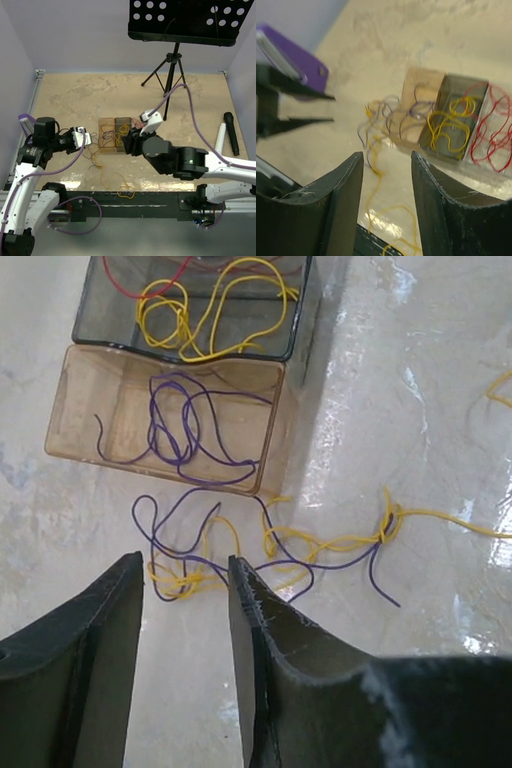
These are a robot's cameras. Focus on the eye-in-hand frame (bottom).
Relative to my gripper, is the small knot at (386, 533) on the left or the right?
Right
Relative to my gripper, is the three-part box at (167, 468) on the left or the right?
Left
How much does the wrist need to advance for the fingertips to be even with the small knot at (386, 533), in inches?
Around 3.7 inches
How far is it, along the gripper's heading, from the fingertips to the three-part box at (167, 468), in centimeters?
Around 17.1 centimeters
